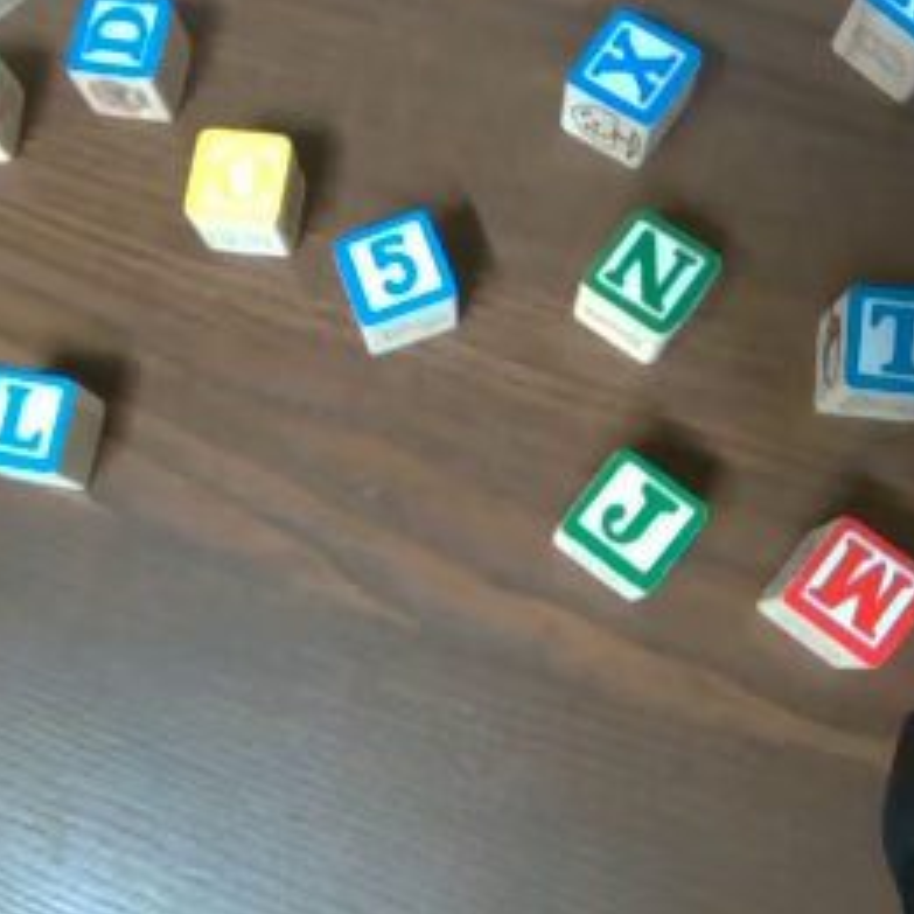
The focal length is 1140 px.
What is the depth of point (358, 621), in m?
0.350
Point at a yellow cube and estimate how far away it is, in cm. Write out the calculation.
Position in the image: (243, 197)
Opposite edges: (245, 131), (245, 253)
Apparent span = 253 - 131 = 122 px
Physical span: about 3.9 cm
Distance = focal length * physical span / apparent span = 1140 * 3.9 / 122 = 36.4 cm
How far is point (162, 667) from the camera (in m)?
0.356
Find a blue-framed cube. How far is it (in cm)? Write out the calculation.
Position in the image: (632, 82)
Opposite edges: (594, 144), (664, 27)
Apparent span = sqrt((664 - 594)^2 + (144 - 27)^2) = 136 px
Physical span: about 3.9 cm
Distance = focal length * physical span / apparent span = 1140 * 3.9 / 136 = 32.7 cm
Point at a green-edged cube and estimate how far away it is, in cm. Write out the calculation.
Position in the image: (653, 271)
Opposite edges: (608, 337), (680, 233)
Apparent span = sqrt((680 - 608)^2 + (337 - 233)^2) = 126 px
Physical span: about 3.6 cm
Distance = focal length * physical span / apparent span = 1140 * 3.6 / 126 = 32.6 cm
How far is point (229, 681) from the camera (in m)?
0.352
